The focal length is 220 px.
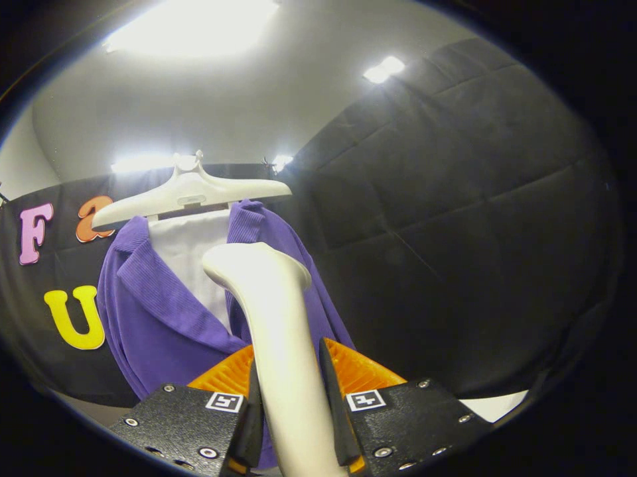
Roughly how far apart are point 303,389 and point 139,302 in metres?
0.23

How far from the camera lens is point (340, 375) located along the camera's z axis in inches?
3.49

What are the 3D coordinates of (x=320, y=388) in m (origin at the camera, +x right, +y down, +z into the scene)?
(0.004, 0.085, 0.083)

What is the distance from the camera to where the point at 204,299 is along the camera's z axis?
0.25 meters

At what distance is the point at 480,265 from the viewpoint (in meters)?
0.44

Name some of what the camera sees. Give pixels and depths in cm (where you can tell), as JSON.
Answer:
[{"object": "white shirt", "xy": [188, 252], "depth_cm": 26.6}, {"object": "purple jacket", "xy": [155, 318], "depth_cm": 19.5}, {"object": "white hanger", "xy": [188, 192]}, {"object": "white garment steamer", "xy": [278, 330], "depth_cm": 10.8}]

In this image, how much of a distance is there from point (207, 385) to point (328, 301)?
0.27 m

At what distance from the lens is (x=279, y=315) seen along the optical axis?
0.381 feet

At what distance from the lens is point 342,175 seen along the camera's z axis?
82.4 centimetres

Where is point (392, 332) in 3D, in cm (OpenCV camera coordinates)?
(26.5, 36.5, 65.7)

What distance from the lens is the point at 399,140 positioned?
0.60m

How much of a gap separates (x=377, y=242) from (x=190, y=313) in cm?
61.7

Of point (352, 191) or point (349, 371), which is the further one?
point (352, 191)

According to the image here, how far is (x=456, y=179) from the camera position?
1.563 feet

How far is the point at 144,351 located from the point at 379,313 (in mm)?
702

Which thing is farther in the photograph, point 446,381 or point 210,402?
point 446,381

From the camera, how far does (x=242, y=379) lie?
8.1 centimetres

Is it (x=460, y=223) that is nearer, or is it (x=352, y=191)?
(x=460, y=223)
